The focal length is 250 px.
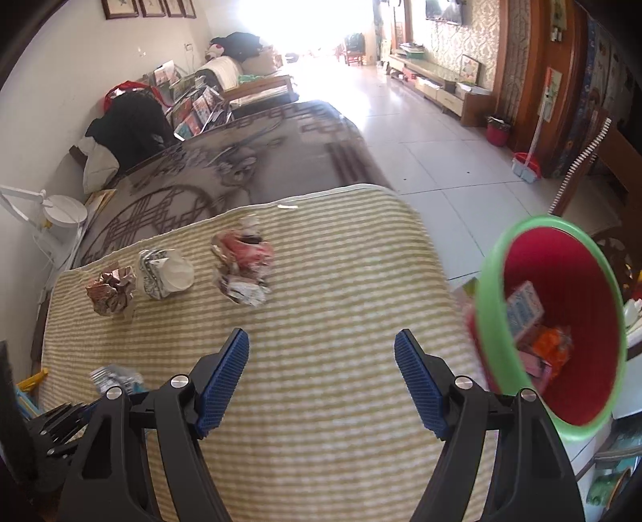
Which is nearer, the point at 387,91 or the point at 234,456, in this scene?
the point at 234,456

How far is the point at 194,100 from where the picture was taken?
3.582 feet

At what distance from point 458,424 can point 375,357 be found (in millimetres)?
153

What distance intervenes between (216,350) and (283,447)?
0.384 ft

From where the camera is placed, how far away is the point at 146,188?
448 mm

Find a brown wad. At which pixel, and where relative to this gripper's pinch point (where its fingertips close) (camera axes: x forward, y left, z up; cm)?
(111, 289), offset (10.2, 27.1, 1.2)

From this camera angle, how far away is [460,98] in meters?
1.641

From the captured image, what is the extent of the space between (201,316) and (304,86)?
3.673m

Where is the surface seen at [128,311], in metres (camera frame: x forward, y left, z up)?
(0.248, 0.254, -0.054)

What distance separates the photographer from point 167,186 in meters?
0.424

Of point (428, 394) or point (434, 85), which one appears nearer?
point (428, 394)

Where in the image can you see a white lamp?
(60, 209)

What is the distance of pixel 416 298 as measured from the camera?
0.742 feet

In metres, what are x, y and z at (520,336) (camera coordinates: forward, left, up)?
(0.220, -0.243, -0.080)

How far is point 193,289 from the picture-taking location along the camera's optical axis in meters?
0.270

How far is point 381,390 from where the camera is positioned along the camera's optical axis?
0.186m

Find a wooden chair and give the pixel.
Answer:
(614,160)

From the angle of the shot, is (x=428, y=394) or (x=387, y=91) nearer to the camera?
(x=428, y=394)

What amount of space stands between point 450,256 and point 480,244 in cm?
21.6

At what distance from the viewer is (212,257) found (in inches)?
11.49
